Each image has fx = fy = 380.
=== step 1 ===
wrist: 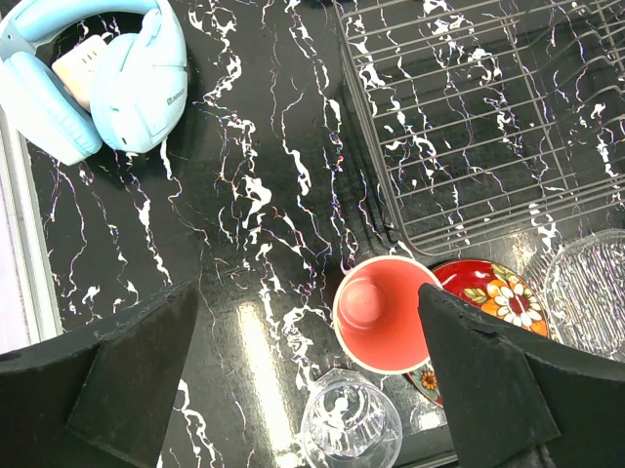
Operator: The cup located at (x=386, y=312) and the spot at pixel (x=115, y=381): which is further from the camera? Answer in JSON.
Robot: {"answer": "cup located at (x=386, y=312)"}
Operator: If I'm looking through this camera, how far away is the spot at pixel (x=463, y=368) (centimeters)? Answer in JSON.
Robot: {"answer_cm": 10}
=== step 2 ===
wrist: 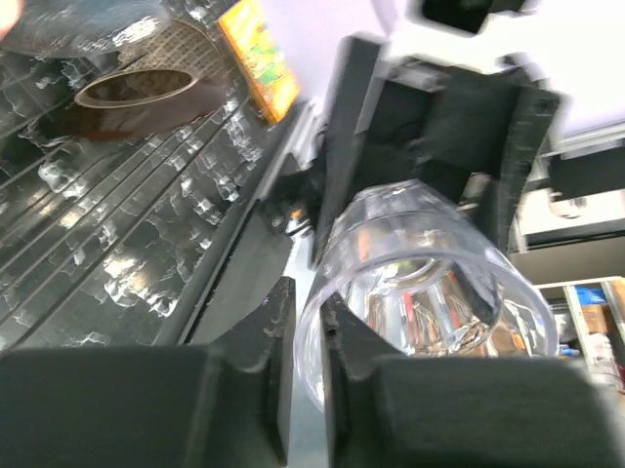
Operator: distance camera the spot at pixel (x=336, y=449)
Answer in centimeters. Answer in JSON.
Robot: {"answer_cm": 7}
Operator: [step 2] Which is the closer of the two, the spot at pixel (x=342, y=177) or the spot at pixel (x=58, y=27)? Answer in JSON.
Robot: {"answer": "spot at pixel (x=342, y=177)"}
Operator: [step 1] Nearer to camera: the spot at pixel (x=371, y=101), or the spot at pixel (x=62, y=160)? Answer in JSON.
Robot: {"answer": "spot at pixel (x=62, y=160)"}
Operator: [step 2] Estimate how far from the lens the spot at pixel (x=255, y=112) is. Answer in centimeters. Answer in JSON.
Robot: {"answer_cm": 71}
